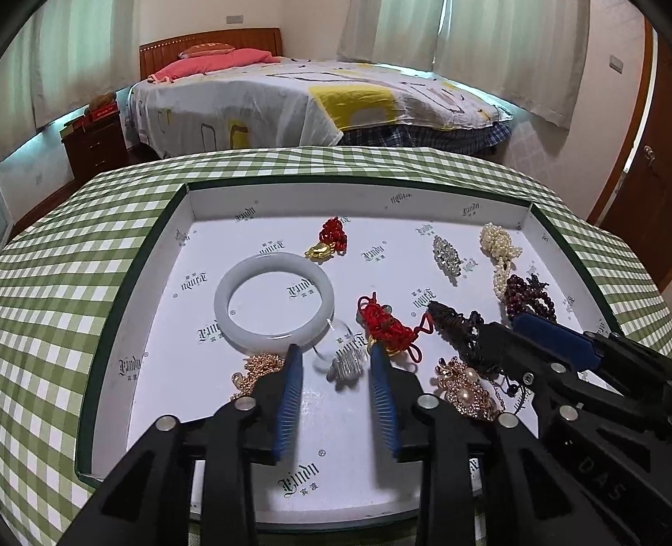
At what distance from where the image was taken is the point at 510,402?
118mm

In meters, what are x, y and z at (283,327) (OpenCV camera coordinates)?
(-0.029, 0.030, 0.144)

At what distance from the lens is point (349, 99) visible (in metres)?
0.41

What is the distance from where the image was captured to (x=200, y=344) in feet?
0.43

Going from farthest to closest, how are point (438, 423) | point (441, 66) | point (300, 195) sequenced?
point (441, 66) > point (300, 195) > point (438, 423)

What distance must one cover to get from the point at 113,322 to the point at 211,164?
24.8 cm

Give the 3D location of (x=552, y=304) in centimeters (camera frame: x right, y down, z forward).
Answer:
(15.4, 2.0, 14.7)

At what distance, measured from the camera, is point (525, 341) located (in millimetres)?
96

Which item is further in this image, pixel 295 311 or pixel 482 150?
pixel 482 150

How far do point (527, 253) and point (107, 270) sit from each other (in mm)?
375

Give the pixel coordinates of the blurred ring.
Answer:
(344,365)

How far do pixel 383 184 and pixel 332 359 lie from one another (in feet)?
0.46

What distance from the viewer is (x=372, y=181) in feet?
0.67

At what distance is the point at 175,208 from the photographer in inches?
6.77

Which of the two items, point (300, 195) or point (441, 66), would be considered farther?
point (441, 66)

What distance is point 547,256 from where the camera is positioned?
20.3cm

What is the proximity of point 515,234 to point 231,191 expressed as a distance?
0.27 m

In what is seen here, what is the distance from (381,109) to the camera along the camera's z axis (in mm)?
470
